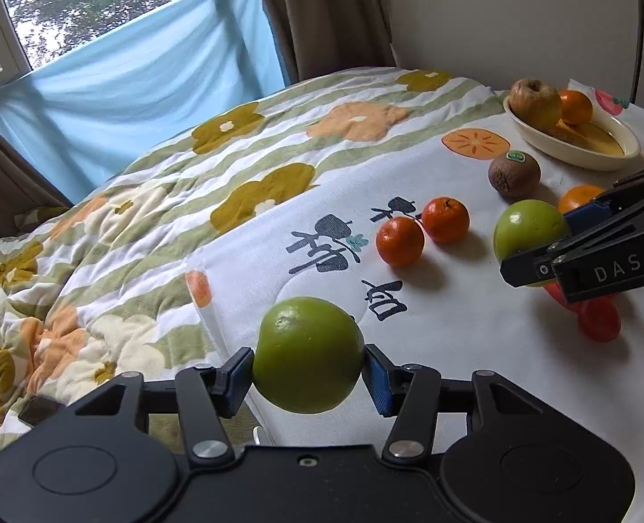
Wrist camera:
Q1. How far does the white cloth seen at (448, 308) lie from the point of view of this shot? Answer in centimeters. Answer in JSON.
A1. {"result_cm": 21.6}

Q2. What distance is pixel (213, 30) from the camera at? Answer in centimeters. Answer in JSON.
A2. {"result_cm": 116.8}

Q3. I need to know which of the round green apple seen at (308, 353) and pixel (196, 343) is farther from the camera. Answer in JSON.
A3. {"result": "pixel (196, 343)"}

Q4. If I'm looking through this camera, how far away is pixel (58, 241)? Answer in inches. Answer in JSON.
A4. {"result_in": 30.5}

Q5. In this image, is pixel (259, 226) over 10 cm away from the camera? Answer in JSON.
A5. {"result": true}

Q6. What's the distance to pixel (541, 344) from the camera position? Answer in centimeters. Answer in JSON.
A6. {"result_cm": 17.9}

